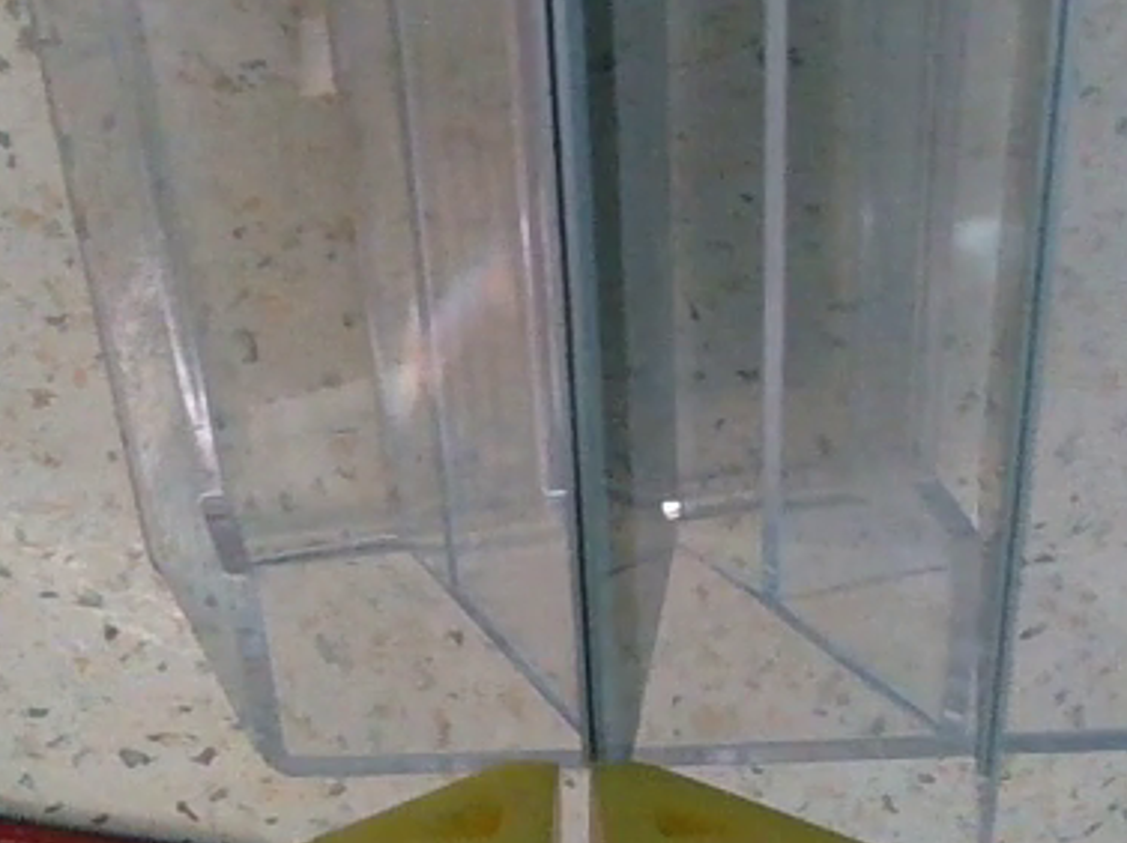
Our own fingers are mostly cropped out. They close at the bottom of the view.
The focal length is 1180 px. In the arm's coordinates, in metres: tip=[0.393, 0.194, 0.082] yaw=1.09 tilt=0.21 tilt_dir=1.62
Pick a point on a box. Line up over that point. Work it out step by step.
Box: pixel (195, 521)
Going straight down, the gripper lands at: (479, 474)
Error right in the picture ≈ -0.037 m
Error up in the picture ≈ -0.005 m
Picture right, in the arm's axes = (cos(yaw), sin(yaw)) = (cos(1.09), sin(1.09)) = (0.462, 0.887)
Picture up, in the arm's axes = (-sin(yaw), cos(yaw)) = (-0.887, 0.462)
Move = error right × picture right + error up × picture up = -0.037 × (0.462, 0.887) + (-0.005) × (-0.887, 0.462) = (-0.013, -0.035) m
Goal = tip + move = (0.393, 0.194) + (-0.013, -0.035) = (0.380, 0.159) m
Length of the move = √((-0.013)² + (-0.035)²) = 0.037 m
Lined up already (within 0.02 m)? 0.037 ≥ 0.02, so no
